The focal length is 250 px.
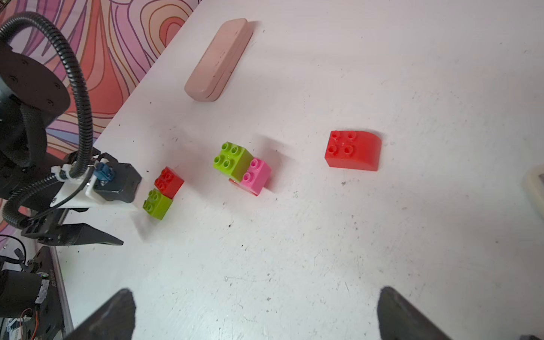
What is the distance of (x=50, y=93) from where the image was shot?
0.710ft

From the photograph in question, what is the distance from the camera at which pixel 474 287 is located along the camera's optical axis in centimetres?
18.9

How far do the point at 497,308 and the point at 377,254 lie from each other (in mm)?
77

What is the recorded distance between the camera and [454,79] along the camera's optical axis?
0.260 m

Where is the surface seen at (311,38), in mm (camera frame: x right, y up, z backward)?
(61, 194, -392)

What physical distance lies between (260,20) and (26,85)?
1.326 feet

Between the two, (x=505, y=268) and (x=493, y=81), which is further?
(x=493, y=81)

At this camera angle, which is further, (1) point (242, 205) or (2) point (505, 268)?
(1) point (242, 205)

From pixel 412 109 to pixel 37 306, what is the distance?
0.609 m

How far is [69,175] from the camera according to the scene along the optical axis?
0.231 metres

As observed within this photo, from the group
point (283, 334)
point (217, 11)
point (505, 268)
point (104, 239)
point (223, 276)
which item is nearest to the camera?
point (505, 268)

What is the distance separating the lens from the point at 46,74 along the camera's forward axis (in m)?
0.221

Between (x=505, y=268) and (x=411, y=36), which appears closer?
(x=505, y=268)

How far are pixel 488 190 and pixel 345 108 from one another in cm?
15.2

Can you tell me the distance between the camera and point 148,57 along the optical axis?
68.8 cm

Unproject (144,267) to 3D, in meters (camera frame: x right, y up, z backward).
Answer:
(-0.179, -0.126, -0.345)

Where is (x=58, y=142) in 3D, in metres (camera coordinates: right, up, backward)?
(-0.538, 0.065, -0.598)

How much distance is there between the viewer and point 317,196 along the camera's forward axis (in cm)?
27.4

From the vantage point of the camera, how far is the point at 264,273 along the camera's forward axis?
0.865 ft

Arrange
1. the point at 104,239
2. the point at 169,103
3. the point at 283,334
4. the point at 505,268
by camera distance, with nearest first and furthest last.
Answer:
the point at 505,268, the point at 283,334, the point at 104,239, the point at 169,103

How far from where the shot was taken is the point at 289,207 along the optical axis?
0.930 feet

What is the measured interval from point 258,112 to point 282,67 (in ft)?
0.269

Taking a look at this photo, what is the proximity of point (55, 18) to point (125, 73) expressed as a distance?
0.174 m
